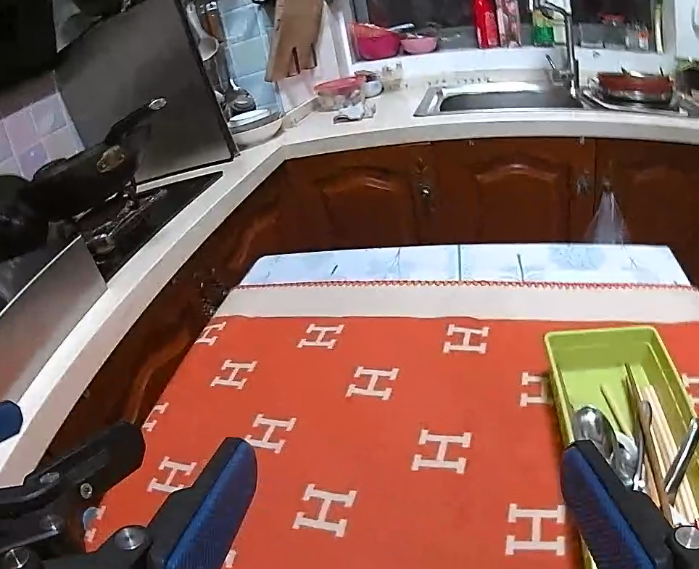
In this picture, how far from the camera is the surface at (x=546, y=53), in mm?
From the viewpoint of this photo, the surface at (x=546, y=53) is 1206 mm away.
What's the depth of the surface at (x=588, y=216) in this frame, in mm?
The surface at (x=588, y=216) is at a depth of 935 mm.
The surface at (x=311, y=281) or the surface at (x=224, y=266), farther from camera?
Of the surface at (x=311, y=281) and the surface at (x=224, y=266), the more remote from the camera is the surface at (x=224, y=266).
